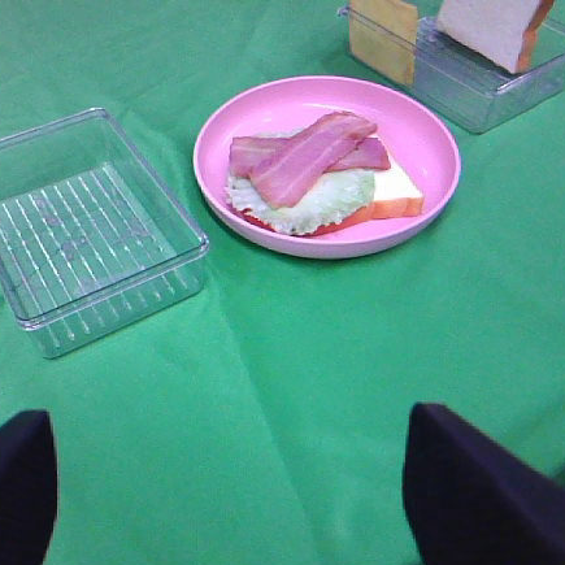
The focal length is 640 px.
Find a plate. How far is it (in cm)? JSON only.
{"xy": [286, 104], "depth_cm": 57.9}
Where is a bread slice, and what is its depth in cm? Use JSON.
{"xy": [499, 29], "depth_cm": 61.3}
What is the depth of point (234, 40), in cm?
69.0
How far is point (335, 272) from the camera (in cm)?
47.0
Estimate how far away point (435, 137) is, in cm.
52.9
